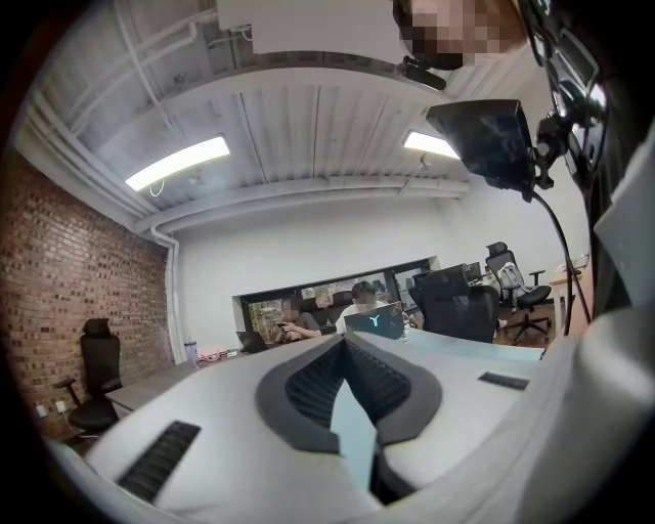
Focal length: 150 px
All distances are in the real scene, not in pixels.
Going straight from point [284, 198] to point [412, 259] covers 2.29 m.
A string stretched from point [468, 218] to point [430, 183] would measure 1.18 m.
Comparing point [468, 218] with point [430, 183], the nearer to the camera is point [430, 183].
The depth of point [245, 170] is 1.76 m.
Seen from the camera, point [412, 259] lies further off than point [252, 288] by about 0.49 m.
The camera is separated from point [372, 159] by 2.10 m.
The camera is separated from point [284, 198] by 1.88 m.
